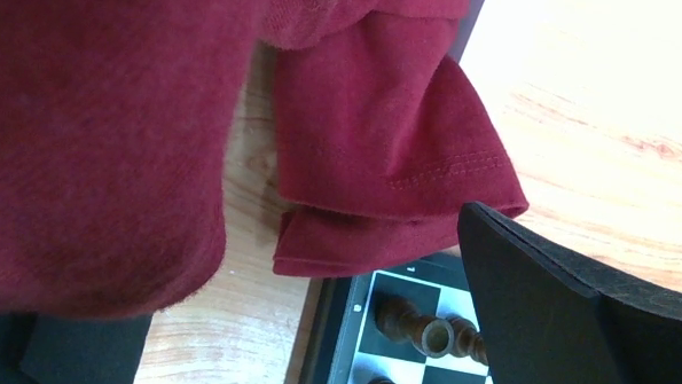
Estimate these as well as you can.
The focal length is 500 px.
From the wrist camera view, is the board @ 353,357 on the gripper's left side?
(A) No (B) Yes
(A) No
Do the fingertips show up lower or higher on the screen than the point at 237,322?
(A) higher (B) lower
(A) higher
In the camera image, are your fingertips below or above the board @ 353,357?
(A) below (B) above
(B) above
